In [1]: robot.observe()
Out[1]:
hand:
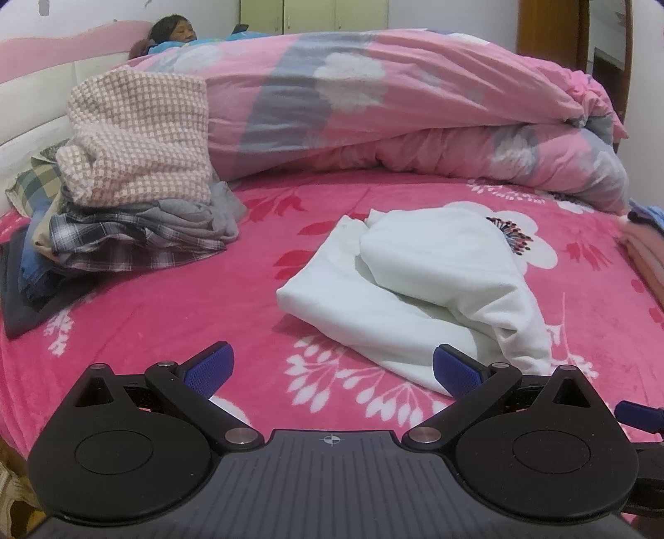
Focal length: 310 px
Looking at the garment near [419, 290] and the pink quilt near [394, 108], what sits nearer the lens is the garment.
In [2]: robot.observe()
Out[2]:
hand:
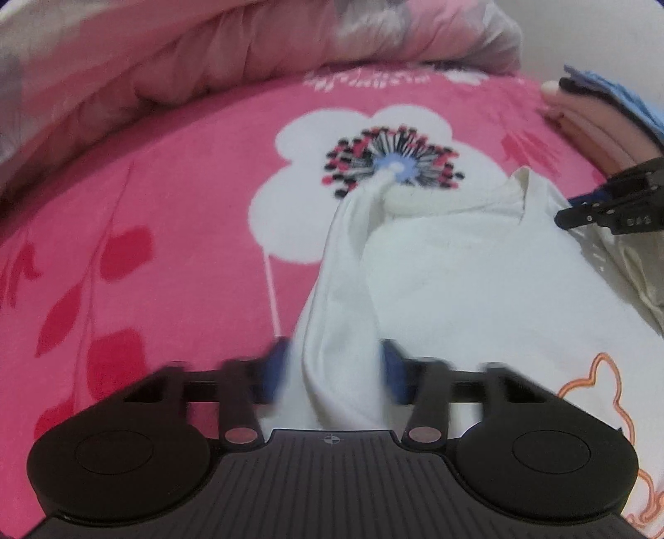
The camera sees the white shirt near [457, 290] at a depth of 161 millimeters.
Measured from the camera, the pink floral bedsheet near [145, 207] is 205 millimeters away.
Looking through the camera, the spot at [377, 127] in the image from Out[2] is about 280 millimeters away.
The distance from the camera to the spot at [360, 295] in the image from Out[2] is 154 millimeters.
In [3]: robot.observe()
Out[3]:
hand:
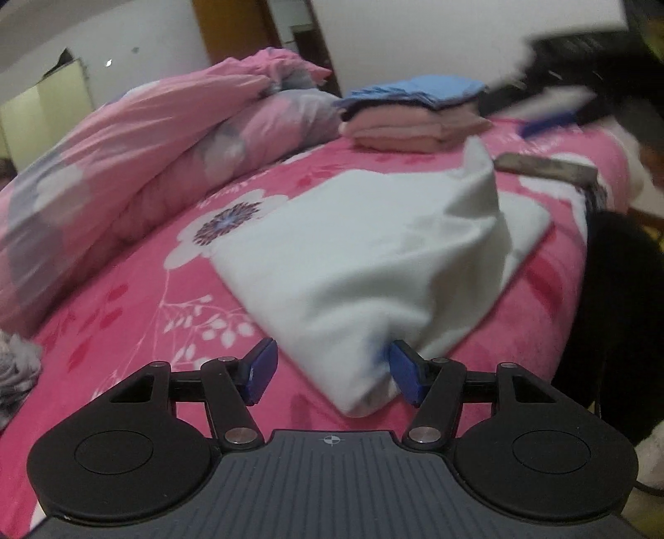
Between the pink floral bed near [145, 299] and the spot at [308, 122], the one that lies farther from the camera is the spot at [308, 122].
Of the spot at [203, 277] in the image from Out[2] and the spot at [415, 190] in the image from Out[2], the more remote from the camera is the spot at [415, 190] in the image from Out[2].
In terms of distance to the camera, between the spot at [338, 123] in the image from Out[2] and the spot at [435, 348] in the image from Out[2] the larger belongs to the spot at [338, 123] in the image from Out[2].
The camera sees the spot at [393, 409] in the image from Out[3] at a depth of 146 millimeters.
